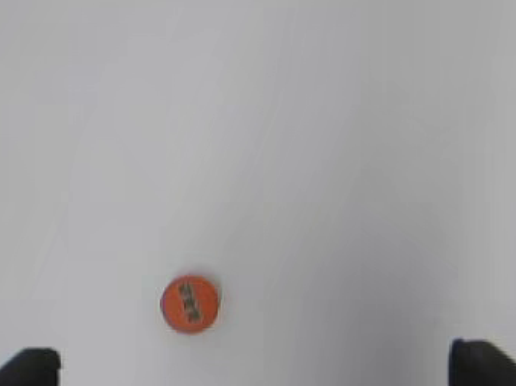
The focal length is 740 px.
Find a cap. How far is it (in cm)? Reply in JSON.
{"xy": [189, 303], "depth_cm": 37.4}
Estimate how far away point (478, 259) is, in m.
0.40
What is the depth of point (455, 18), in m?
0.44
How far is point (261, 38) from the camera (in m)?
0.42
